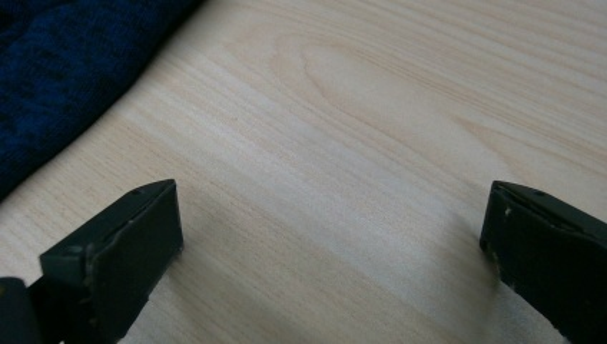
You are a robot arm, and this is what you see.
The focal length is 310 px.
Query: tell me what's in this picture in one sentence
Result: two dark gripper fingers are open over a light wood-grain surface, with some dark blue fabric in the upper left corner.
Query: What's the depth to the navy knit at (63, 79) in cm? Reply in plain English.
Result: The estimated depth of the navy knit at (63, 79) from the camera is 11.8 cm.
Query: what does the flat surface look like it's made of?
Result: it looks like pale wood or a wood-grain laminate.
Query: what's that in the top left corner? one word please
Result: fabric
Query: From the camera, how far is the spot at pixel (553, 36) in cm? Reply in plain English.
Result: Relative to the camera, the spot at pixel (553, 36) sits at a depth of 14.1 cm.
